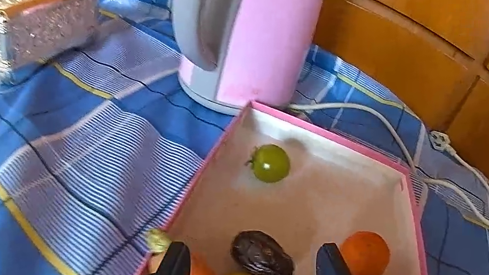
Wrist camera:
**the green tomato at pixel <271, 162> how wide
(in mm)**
32 mm

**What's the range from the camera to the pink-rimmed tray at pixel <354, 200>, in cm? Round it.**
27 cm

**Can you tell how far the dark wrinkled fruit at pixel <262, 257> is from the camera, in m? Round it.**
0.17 m

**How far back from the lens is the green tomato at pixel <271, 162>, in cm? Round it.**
24 cm

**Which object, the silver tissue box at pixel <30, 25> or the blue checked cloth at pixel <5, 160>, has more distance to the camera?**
the silver tissue box

